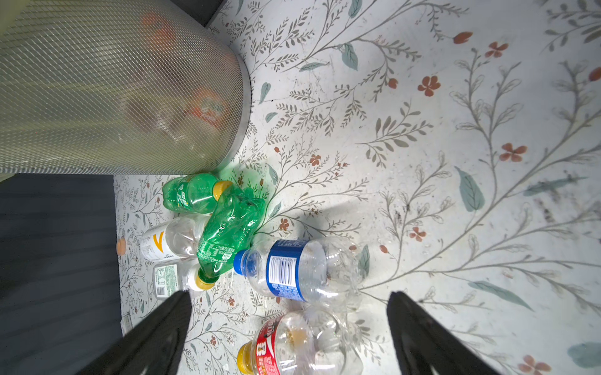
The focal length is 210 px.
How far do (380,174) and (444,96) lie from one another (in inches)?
3.17

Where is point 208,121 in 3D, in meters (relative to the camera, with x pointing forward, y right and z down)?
(0.287, -0.112, -0.080)

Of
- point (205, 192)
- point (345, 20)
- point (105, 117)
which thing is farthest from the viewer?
point (205, 192)

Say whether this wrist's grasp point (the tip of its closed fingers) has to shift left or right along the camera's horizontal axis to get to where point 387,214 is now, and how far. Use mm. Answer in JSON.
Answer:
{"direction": "right", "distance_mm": 96}

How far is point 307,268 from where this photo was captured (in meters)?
0.195

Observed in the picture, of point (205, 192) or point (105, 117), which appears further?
point (205, 192)

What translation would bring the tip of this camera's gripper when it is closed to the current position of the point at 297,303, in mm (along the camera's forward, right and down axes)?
(169, 10, 91)

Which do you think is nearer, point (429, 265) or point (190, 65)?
point (429, 265)

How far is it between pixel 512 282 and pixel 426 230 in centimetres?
5.9

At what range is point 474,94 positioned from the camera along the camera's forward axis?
0.169 m

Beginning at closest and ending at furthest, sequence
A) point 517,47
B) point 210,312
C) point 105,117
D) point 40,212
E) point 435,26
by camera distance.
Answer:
point 517,47 < point 435,26 < point 105,117 < point 210,312 < point 40,212

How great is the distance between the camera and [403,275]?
0.194 metres

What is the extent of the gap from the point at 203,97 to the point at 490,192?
308 millimetres

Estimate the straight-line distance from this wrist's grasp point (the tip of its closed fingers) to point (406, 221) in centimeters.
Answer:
14.8

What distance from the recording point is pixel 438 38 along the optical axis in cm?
18.5

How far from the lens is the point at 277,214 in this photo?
0.947 ft

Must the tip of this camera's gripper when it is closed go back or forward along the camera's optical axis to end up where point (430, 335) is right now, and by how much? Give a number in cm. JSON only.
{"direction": "back", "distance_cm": 2.5}

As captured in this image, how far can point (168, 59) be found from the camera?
0.761 ft

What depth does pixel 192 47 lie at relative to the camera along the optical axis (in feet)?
0.830

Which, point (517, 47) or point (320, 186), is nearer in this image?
point (517, 47)

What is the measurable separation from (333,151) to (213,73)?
184 millimetres

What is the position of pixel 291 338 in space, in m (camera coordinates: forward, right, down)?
(0.205, 0.002, 0.142)

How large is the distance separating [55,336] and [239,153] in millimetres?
746

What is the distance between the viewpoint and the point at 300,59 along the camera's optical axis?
10.84 inches

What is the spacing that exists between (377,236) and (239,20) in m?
0.379

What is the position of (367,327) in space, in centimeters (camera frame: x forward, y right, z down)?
(21.2, 7.9, 13.6)

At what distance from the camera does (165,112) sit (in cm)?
24.8
